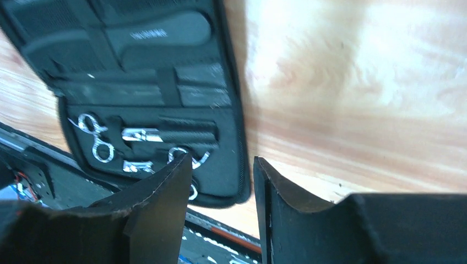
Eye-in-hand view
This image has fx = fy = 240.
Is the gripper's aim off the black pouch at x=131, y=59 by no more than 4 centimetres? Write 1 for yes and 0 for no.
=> 0
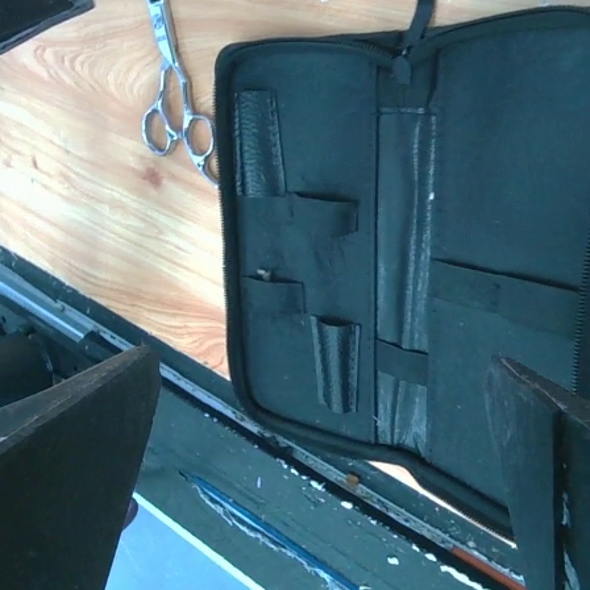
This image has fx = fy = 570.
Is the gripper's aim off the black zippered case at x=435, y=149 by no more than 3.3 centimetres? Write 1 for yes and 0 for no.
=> 0
